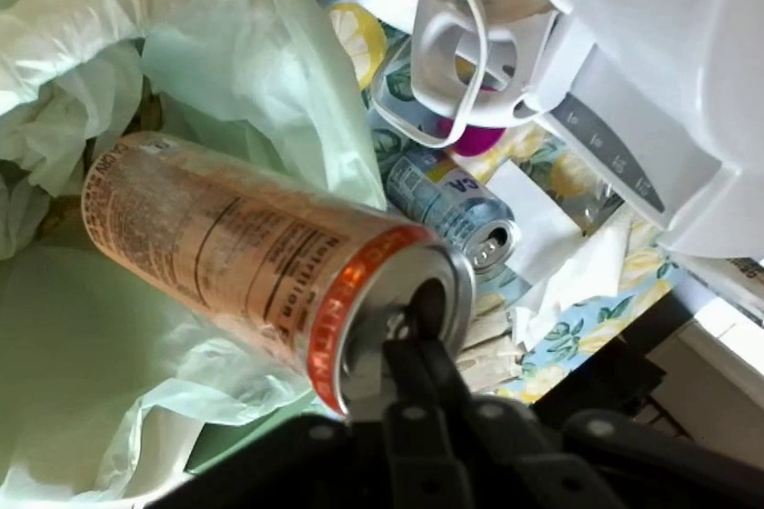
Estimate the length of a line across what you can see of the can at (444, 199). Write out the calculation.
Physical size ≈ 12.3 cm
Opposite edges: (398, 161), (510, 255)
Apparent size = sqrt((510 - 398)^2 + (255 - 161)^2) = 146 px
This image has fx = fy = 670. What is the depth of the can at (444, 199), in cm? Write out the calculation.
Distance from the camera = focal length * physical size / apparent size = 670 * 12.3 / 146 = 56.4 cm
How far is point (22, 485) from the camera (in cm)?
32.3
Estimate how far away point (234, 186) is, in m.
0.203
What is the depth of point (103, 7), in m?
0.224
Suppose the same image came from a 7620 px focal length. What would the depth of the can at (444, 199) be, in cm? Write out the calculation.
Distance from the camera = focal length * physical size / apparent size = 7620 * 12.3 / 146 = 642.0 cm
